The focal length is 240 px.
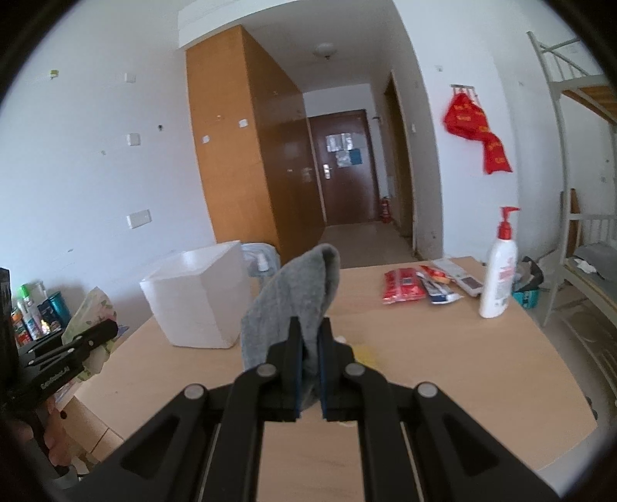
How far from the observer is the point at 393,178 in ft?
9.997

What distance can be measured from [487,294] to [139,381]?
65.6 centimetres

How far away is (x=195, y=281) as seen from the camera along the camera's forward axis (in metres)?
0.353

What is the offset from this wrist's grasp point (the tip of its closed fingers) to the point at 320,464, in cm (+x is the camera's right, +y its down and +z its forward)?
(1.1, 18.0, 5.7)

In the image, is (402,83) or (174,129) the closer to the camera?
(174,129)

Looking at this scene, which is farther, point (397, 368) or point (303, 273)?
point (397, 368)

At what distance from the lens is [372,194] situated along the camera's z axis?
389.0cm

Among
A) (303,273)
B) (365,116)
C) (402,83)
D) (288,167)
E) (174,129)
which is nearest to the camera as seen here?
(303,273)

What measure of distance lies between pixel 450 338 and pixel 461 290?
0.502ft

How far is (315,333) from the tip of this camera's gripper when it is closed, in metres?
0.035

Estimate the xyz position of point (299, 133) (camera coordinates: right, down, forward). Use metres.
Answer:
(-0.128, -1.783, 2.906)

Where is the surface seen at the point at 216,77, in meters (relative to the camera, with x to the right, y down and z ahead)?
(-0.763, -1.517, 1.384)

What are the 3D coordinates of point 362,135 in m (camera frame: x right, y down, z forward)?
(0.903, -2.161, 3.530)

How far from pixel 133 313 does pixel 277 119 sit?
2077mm

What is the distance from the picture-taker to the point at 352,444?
0.668 feet

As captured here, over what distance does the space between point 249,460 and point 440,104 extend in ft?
5.914

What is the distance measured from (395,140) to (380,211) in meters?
1.613

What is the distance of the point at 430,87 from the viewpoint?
43.51 inches

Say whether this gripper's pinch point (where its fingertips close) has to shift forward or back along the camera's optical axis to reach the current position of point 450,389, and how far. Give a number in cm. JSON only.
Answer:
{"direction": "forward", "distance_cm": 10.7}

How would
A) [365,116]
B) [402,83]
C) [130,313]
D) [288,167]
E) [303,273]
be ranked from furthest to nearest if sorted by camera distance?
[365,116], [288,167], [402,83], [130,313], [303,273]

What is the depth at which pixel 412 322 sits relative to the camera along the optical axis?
386 mm

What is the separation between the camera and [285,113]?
2.334 meters

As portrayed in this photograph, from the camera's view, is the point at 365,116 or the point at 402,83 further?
the point at 365,116

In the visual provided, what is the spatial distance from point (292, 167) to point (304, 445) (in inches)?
99.87

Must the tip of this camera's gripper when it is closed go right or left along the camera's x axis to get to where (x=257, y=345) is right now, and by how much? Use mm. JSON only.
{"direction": "left", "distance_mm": 30}

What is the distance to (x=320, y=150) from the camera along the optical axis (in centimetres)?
375.4

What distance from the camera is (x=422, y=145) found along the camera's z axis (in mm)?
1570
